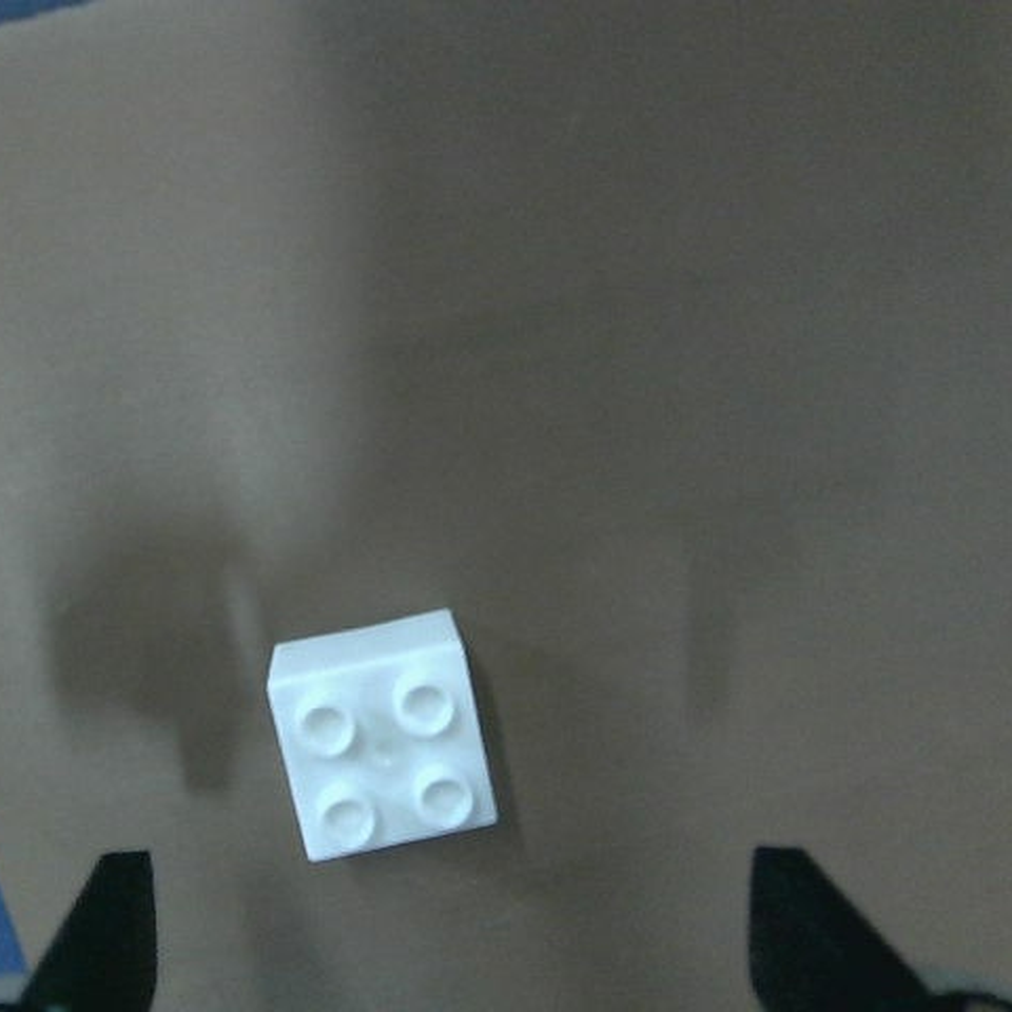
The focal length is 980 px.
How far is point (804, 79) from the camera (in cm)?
16.1
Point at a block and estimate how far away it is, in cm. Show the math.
Position in the image: (372, 705)
Endpoints: (357, 630), (402, 842)
Size in pixels = sqrt((402 - 357)**2 + (842 - 630)**2) = 217 px
True size ~ 3.6 cm
Distance = focal length * true size / size in pixels = 980 * 3.6 / 217 = 16.3 cm
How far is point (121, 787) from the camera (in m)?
0.18
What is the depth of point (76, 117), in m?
0.16
